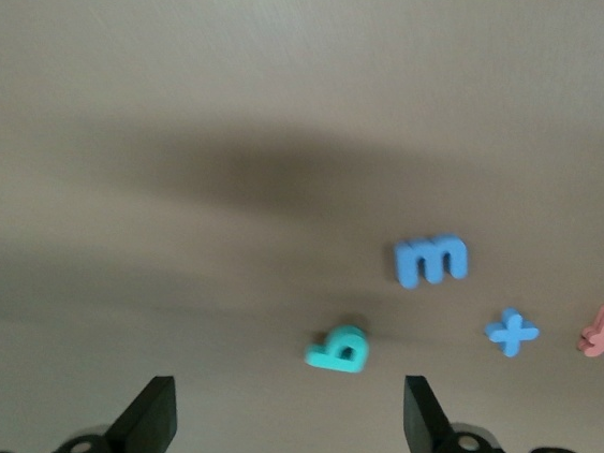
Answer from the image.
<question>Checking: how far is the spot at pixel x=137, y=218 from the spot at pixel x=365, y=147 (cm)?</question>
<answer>11.3 cm</answer>
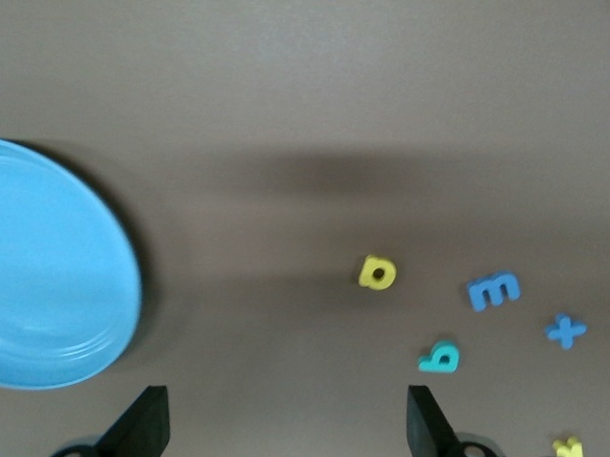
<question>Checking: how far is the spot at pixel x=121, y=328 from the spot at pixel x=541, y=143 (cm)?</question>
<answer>33.2 cm</answer>
